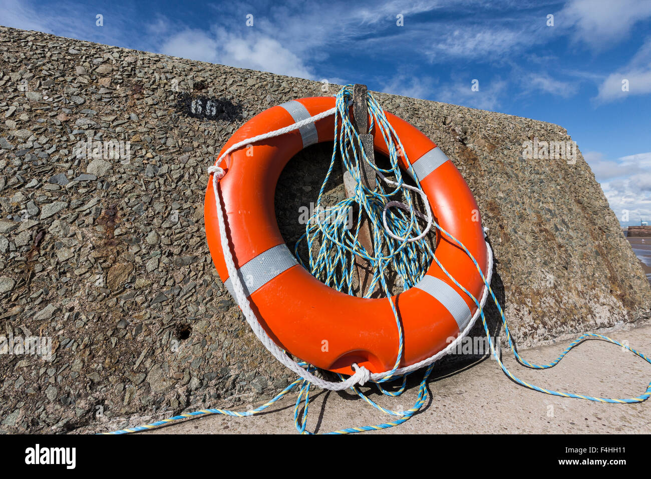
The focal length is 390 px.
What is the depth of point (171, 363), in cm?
94.0
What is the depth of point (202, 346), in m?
0.973
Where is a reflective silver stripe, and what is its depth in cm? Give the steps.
Location: (263, 269)
Opposite edges: (228, 291), (290, 252)
Size in the image = sqrt((290 - 228)**2 + (291 - 252)**2) = 73 px
Physical size ~ 17.0 cm
Distance = focal length * physical size / size in the image = 390 * 17.0 / 73 = 90.8 cm
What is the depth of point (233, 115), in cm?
126.0
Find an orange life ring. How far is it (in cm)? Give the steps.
Location: (317, 302)
Opposite edges: (225, 173), (459, 331)
Size in the image = sqrt((459 - 225)**2 + (331 - 173)**2) = 282 px
Physical size ~ 70.0 cm
Distance = focal length * physical size / size in the image = 390 * 70.0 / 282 = 96.8 cm
